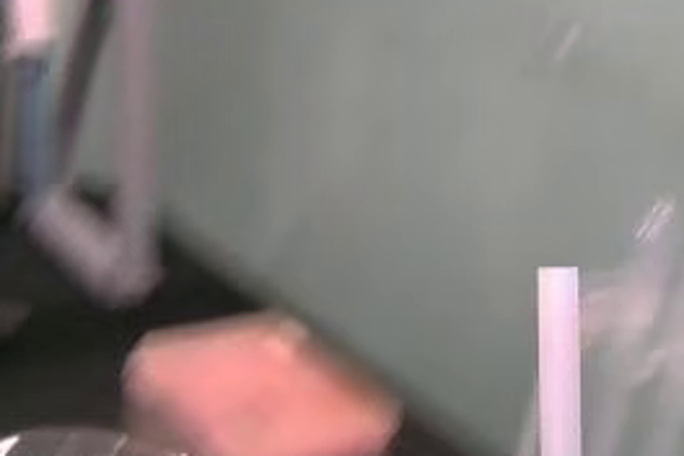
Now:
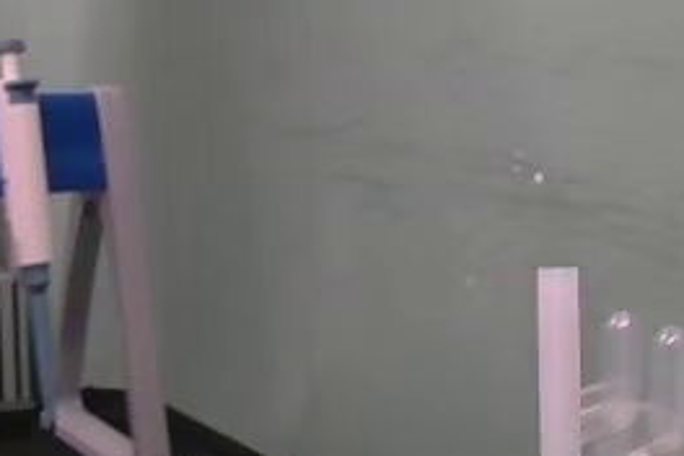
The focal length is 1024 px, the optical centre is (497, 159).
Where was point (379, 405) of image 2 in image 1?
[367, 242]
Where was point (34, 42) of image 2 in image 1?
out of view
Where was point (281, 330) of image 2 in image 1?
[279, 150]
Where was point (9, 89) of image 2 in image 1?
out of view
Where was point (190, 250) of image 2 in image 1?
[198, 54]
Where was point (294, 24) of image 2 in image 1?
out of view
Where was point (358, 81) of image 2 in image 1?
out of view
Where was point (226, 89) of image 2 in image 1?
out of view
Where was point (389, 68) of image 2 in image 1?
out of view
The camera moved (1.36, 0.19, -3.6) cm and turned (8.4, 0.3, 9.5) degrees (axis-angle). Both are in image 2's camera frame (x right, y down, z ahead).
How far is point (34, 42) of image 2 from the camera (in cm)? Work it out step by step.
Match in image 1: out of view, so can't triangulate
Depth: about 170.7 cm
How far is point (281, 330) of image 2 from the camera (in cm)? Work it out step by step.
Match in image 1: (279, 150)
Lens distortion: small
With the camera's turn undone = (279, 150) rotated by (-8.4, -0.3, -9.5) degrees = (285, 338)
Disparity in y = 338 - 330 = 8 px, too small to triangulate
Depth: about 124.2 cm
